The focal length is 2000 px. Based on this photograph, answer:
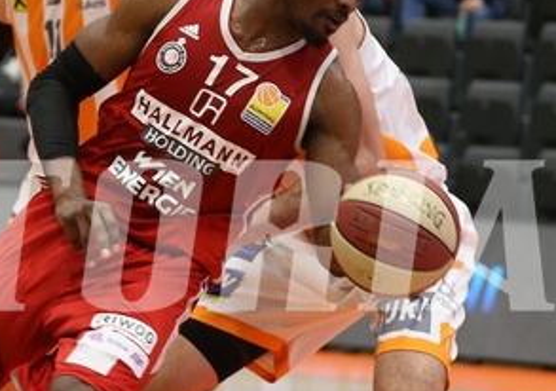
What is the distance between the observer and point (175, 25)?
183 inches

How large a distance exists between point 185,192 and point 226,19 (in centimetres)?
41

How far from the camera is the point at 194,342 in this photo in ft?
17.4

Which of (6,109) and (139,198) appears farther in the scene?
(6,109)

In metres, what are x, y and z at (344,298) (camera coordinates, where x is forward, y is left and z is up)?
(5.41, -0.18, -0.28)

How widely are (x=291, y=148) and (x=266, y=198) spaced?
0.84 ft

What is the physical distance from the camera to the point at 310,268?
5401mm

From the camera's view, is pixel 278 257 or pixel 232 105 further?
pixel 278 257

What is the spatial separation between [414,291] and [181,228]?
27.3 inches

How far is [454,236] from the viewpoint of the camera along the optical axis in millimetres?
4944

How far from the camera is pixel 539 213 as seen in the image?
46.1 feet

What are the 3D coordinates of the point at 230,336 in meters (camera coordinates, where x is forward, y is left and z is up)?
(5.35, 0.13, -0.38)

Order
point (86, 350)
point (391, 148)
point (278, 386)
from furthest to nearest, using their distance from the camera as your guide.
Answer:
point (278, 386), point (391, 148), point (86, 350)

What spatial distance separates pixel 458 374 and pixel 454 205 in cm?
810

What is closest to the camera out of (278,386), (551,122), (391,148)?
(391,148)

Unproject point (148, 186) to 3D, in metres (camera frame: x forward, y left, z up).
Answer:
(4.64, 0.30, 0.02)

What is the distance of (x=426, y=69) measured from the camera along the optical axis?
15463 millimetres

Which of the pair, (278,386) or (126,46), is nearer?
(126,46)

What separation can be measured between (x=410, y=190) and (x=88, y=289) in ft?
2.83

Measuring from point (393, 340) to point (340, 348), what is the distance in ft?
31.0

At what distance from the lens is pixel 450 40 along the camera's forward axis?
15425 mm

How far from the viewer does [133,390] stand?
14.4 ft

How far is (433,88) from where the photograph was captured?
15053 millimetres
